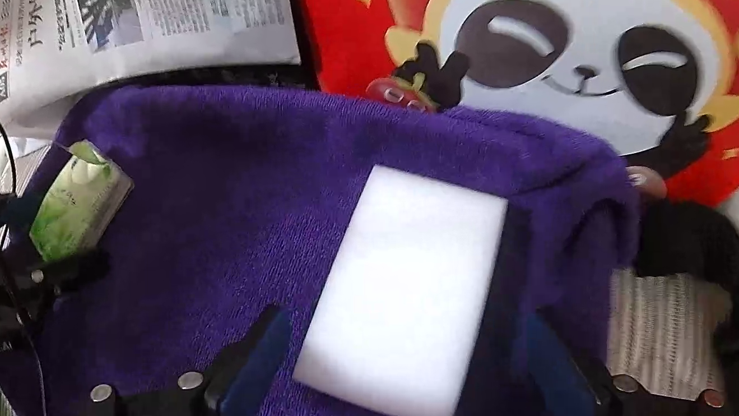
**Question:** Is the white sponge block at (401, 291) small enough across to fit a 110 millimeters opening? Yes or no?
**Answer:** Yes.

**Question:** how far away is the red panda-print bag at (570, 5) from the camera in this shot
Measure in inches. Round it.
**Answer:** Approx. 3 inches.

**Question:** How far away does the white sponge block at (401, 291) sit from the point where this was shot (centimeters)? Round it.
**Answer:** Approx. 10 centimeters.

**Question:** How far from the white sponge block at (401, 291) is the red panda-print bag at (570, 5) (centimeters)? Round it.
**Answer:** Approx. 10 centimeters.

